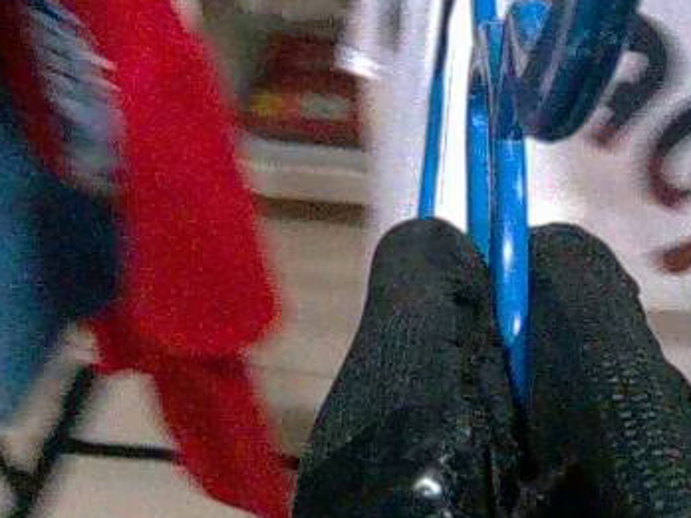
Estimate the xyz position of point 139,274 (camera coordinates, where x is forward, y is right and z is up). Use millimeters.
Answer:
(452, -111, -8)

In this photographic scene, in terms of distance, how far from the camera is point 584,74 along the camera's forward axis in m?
0.06

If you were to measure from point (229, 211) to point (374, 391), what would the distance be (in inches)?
14.30

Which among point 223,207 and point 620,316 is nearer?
point 620,316

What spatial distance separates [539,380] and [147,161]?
0.35 meters

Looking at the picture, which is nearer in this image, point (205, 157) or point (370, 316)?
point (370, 316)

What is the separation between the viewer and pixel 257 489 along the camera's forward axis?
0.65 meters

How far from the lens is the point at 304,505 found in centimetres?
6.5

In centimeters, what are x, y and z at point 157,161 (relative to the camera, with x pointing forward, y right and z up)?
(40.2, -9.2, 4.8)

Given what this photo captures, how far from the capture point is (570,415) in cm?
6.6

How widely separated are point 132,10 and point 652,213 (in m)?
0.33

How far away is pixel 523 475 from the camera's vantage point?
67 mm

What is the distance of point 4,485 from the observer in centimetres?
94.8

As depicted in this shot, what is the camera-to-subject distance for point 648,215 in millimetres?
489

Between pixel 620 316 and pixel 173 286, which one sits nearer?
pixel 620 316

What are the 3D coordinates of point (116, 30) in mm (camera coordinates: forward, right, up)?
(366, -104, 104)

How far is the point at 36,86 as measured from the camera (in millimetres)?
451

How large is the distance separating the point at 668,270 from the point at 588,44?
46.2 cm

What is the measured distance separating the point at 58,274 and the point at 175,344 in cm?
7.5

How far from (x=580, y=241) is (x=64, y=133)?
0.43m

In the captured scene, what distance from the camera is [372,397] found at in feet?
0.21
